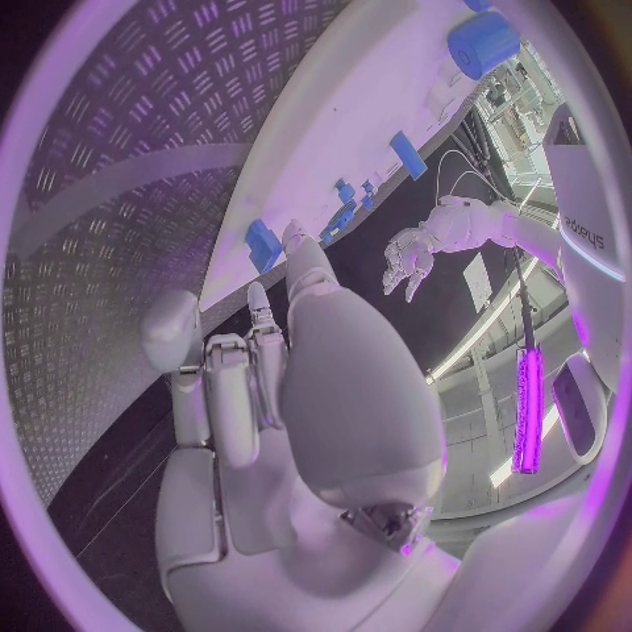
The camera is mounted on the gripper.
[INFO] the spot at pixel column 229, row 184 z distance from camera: 73 millimetres
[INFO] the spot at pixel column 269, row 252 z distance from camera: 110 millimetres
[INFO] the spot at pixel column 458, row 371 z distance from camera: 2191 millimetres
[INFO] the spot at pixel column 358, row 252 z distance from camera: 1061 millimetres
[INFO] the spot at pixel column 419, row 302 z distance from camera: 1061 millimetres
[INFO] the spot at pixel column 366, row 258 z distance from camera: 1062 millimetres
